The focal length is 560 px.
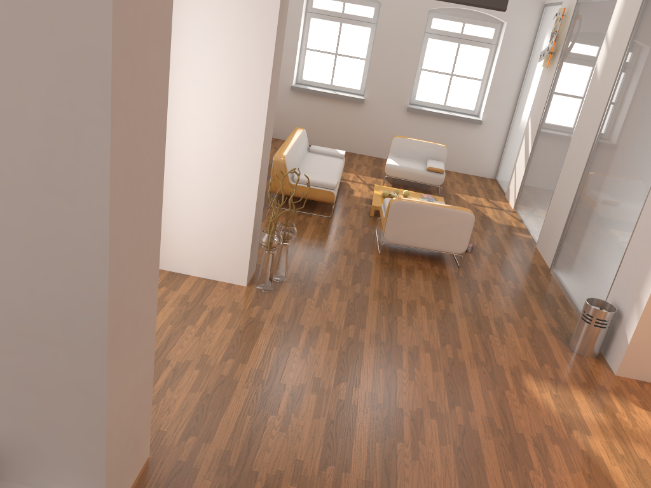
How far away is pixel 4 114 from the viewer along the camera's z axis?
1.89 metres

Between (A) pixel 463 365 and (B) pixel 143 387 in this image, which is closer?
(B) pixel 143 387

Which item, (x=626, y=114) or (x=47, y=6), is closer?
(x=47, y=6)

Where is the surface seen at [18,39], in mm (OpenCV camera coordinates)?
(-976, -650, 1794)

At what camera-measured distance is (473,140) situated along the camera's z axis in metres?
10.1

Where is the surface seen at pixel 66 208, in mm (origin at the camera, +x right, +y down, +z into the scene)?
(-916, -125, 1993)

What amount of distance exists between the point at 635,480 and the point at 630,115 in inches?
132

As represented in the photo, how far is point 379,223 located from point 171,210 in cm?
302

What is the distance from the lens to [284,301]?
190 inches

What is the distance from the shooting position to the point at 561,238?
252 inches

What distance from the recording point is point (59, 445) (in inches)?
94.8

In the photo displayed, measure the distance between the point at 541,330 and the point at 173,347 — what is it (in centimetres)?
324

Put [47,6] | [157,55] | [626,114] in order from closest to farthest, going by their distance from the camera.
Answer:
[47,6] < [157,55] < [626,114]

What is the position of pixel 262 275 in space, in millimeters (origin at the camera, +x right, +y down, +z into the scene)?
(-550, 274, 4903)

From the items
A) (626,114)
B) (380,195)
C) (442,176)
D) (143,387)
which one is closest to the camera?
(143,387)

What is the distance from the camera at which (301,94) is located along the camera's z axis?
400 inches

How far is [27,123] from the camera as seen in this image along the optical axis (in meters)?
1.89

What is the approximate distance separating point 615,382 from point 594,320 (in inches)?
20.2

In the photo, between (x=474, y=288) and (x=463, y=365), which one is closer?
(x=463, y=365)

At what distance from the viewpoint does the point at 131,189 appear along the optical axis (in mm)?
2124

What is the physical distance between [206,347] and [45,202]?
223 centimetres

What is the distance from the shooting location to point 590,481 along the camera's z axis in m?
3.39

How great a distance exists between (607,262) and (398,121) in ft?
18.6
